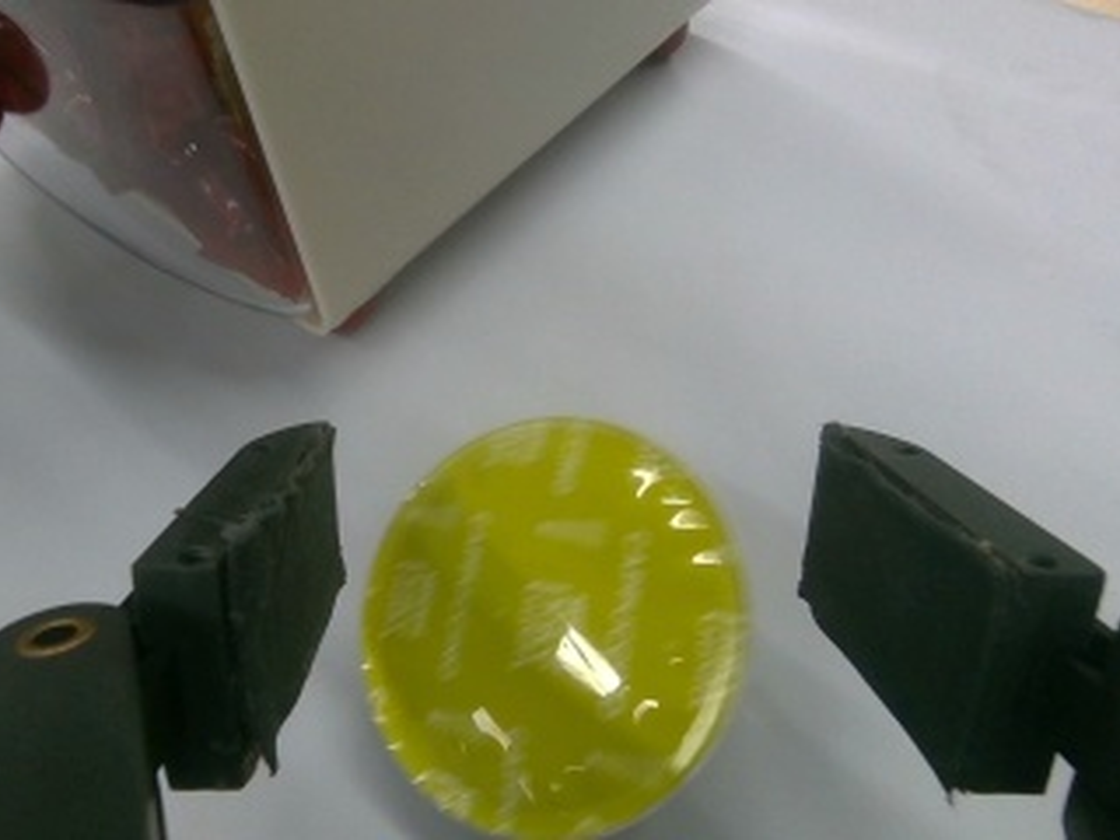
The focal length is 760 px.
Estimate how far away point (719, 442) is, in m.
0.15
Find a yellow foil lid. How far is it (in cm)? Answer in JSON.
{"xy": [558, 603], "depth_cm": 9.5}
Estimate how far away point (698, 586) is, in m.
0.09
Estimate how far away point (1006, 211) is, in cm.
18.0
